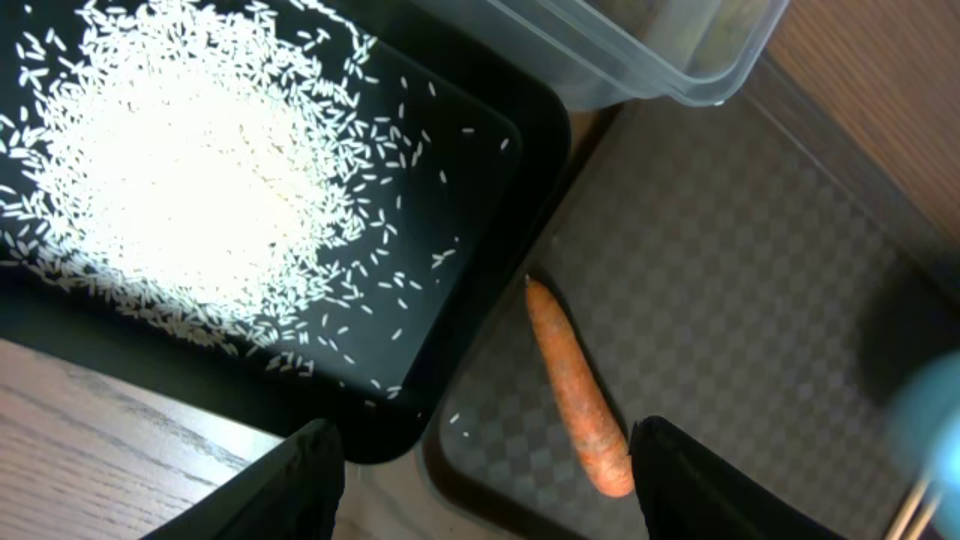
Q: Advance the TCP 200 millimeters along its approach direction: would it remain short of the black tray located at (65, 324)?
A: no
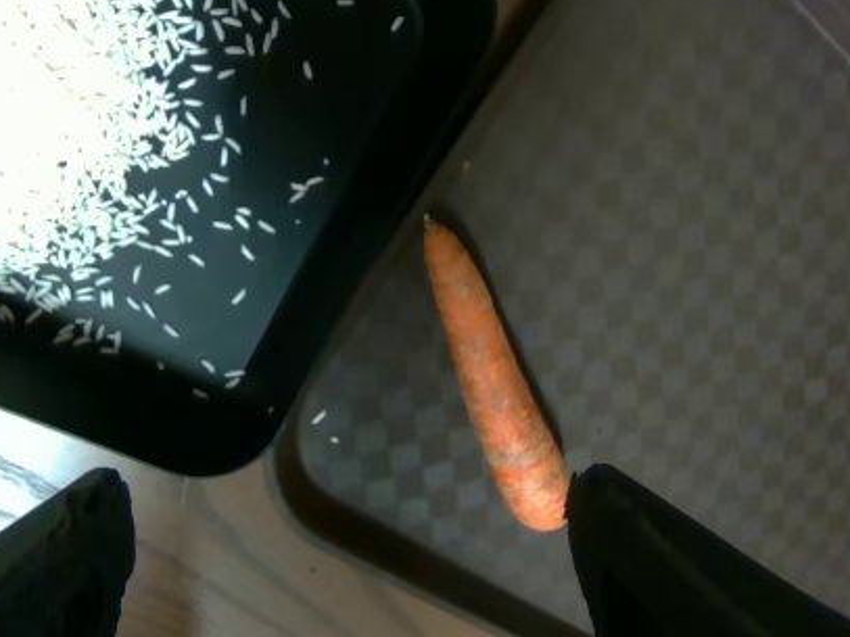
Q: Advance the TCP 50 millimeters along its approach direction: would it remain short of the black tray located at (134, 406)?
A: yes
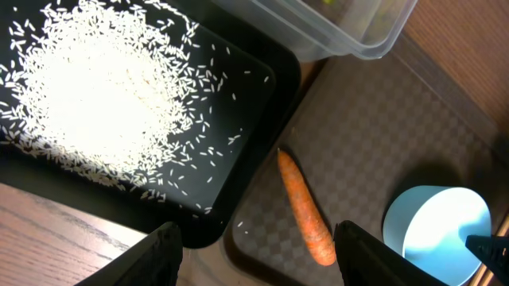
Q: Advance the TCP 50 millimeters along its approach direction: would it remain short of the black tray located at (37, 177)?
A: yes
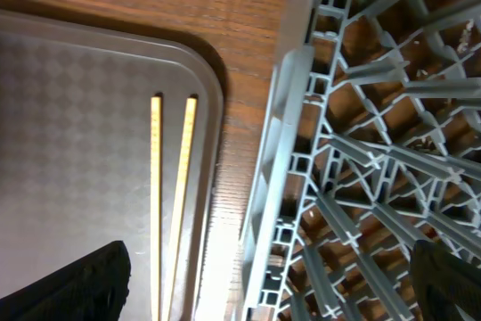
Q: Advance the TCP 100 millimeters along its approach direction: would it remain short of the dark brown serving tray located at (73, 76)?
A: yes
